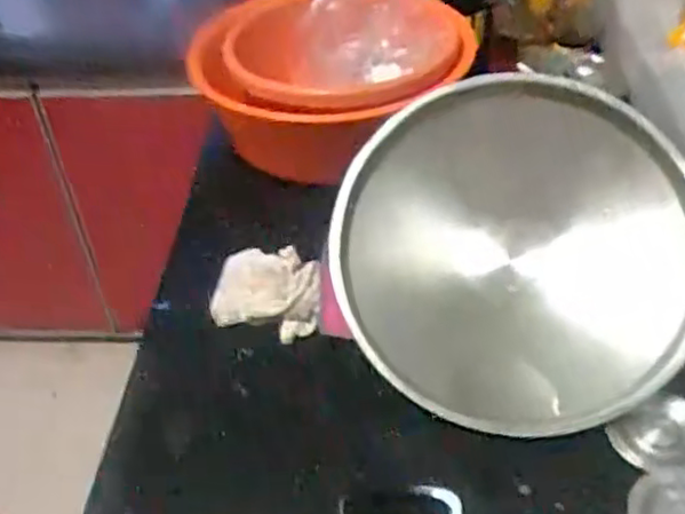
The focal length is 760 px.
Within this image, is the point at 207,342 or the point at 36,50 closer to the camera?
the point at 207,342

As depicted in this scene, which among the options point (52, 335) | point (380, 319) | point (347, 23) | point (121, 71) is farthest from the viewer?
point (52, 335)

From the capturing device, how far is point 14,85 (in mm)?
1289

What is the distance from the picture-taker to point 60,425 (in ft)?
5.832

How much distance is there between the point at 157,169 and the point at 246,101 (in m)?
0.417

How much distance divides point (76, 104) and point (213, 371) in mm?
726

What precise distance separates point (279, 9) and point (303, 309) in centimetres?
47.9

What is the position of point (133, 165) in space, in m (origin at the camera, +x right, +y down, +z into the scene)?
(-0.367, -0.160, 1.314)

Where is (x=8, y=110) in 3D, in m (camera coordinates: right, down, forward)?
(-0.603, -0.264, 1.346)

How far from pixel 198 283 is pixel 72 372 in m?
0.640

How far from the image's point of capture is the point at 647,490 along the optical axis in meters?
0.617

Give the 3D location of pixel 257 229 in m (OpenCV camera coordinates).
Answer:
(-0.124, -0.040, 1.104)

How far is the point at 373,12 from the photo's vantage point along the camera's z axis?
3.354 feet

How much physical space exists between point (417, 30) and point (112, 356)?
1136 millimetres

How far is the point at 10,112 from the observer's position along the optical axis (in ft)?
4.430

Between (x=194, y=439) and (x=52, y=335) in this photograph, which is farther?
(x=52, y=335)

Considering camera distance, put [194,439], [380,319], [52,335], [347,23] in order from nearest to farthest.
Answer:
[194,439], [380,319], [347,23], [52,335]

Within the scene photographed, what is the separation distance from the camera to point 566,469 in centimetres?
64.3

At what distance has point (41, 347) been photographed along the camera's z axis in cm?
175.9

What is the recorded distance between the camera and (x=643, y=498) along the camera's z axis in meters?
0.615

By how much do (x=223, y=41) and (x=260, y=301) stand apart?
0.347 meters

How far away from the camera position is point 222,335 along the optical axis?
0.773 metres
